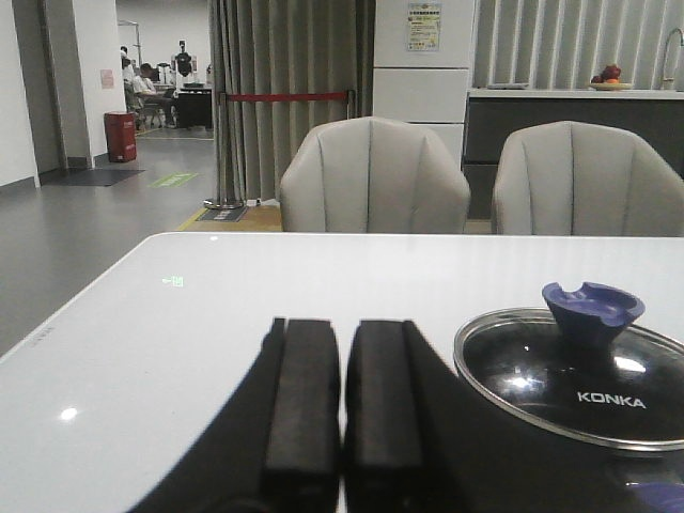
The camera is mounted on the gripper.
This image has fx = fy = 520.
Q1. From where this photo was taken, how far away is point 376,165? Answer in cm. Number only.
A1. 141.7

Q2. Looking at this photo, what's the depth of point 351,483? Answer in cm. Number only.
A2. 7.9

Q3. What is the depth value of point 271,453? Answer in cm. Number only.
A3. 7.7

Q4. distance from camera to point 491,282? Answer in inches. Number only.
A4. 28.5

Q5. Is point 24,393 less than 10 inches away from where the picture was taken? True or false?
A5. False

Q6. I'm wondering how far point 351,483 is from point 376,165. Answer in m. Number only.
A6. 1.359

